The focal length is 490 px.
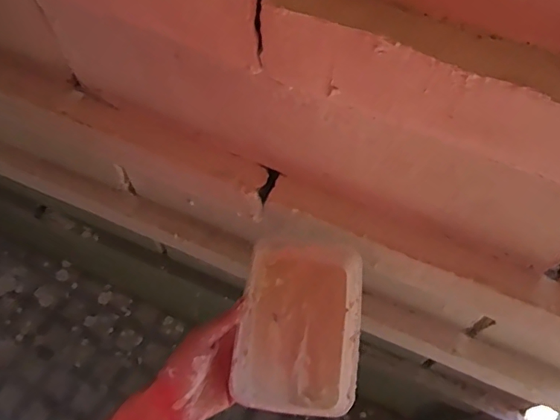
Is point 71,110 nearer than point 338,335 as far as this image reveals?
No

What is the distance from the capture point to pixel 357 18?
322 mm

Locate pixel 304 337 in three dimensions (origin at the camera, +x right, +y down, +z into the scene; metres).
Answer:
(0.026, 0.130, 0.502)

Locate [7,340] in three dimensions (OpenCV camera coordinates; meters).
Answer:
(-0.808, 0.389, 1.523)

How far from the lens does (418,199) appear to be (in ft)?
1.65

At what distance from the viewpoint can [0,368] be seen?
149.0 centimetres

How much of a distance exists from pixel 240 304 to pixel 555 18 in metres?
0.34

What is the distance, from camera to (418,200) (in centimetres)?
50.3

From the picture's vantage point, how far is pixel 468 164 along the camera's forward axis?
397 mm

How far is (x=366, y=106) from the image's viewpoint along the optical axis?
0.38 m

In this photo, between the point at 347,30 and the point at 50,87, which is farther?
the point at 50,87

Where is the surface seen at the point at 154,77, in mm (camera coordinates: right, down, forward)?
(-139, -148, 551)

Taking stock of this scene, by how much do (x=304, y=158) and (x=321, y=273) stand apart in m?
0.13

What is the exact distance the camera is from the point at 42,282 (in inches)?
62.99

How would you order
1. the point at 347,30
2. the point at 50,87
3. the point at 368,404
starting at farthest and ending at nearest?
the point at 368,404, the point at 50,87, the point at 347,30

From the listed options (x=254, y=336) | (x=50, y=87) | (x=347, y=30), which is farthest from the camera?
(x=50, y=87)

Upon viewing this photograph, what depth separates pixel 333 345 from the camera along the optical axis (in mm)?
499

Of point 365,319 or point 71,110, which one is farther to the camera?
point 365,319

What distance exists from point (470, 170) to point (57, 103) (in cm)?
51.9

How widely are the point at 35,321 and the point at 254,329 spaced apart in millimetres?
1299

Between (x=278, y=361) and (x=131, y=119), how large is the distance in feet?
1.17

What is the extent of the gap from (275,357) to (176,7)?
1.114 feet

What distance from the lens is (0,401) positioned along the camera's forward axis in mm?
1448
